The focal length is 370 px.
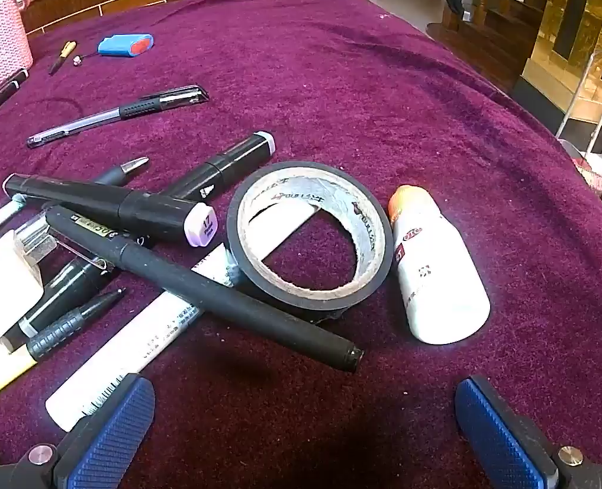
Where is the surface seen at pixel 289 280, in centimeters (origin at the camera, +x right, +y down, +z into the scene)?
(-0.4, 1.4, 13.8)

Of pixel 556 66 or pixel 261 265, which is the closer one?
pixel 261 265

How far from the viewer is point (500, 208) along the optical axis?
0.541 ft

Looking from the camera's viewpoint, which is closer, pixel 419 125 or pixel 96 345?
pixel 96 345

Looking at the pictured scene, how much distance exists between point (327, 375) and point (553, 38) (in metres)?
2.162

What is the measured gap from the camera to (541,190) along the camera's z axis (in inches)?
6.58

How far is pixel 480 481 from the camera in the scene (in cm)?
8.6

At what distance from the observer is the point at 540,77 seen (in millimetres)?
1543

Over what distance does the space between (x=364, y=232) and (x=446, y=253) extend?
3.4cm

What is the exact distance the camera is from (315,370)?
11.5cm

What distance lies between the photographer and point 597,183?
4.315 ft

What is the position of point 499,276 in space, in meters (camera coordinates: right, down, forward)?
(0.084, 0.012, 0.137)

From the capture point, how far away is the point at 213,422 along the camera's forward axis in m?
0.103

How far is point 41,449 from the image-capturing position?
6.0 cm

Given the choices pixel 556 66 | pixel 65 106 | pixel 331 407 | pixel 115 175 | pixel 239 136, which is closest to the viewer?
pixel 331 407

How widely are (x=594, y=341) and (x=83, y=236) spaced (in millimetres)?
212

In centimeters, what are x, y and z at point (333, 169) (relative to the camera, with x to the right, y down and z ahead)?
(1.2, -2.9, 13.6)

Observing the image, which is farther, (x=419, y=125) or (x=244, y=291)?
(x=419, y=125)

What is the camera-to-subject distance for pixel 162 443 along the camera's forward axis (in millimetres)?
97

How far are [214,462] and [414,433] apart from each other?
0.206 feet

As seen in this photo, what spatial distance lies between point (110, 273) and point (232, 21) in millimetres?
372

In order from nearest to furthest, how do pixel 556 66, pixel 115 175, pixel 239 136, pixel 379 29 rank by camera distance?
pixel 115 175 → pixel 239 136 → pixel 379 29 → pixel 556 66

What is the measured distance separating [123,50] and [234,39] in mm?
120
